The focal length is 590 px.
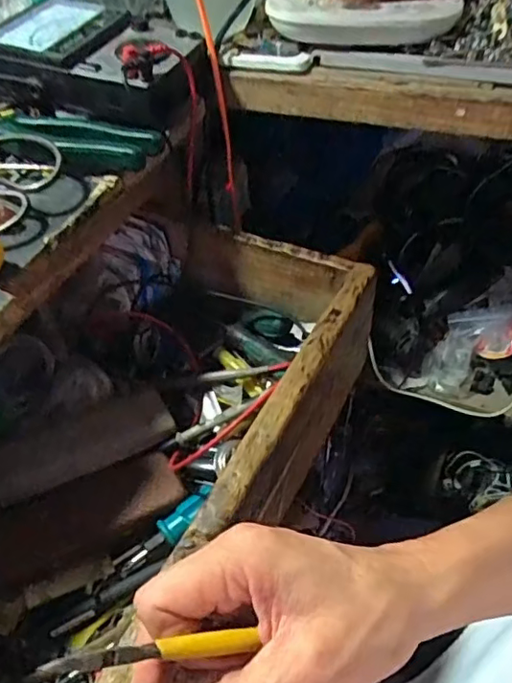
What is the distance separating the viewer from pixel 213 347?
538 millimetres

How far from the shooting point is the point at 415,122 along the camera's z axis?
0.508 meters

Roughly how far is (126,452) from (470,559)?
0.280 m

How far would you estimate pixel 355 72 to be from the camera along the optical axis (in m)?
0.520

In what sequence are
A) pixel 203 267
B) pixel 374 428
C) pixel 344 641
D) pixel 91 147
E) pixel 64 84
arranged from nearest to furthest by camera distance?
pixel 344 641 < pixel 91 147 < pixel 64 84 < pixel 203 267 < pixel 374 428

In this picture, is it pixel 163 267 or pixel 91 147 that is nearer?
pixel 91 147

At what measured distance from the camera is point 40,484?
43.1cm

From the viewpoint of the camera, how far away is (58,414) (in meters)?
0.474

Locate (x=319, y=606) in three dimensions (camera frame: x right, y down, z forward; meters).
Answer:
(0.025, 0.105, 0.225)

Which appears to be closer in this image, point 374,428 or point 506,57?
point 506,57

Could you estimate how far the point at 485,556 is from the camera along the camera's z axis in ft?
0.874

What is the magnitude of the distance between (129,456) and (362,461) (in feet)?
2.058

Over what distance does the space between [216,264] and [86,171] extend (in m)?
0.146

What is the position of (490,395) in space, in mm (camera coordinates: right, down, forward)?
(306, 71, 765)

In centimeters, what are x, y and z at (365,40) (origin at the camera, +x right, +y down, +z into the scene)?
(9.3, -25.4, 51.6)

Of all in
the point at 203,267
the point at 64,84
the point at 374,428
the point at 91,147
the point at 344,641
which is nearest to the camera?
the point at 344,641

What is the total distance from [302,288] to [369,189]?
38.8 centimetres

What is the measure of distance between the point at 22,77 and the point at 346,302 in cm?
32.1

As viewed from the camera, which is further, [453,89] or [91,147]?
[453,89]

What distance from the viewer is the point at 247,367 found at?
20.49 inches

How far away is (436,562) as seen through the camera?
0.261 m

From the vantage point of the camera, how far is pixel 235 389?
511 millimetres

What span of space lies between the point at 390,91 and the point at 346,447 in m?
0.630
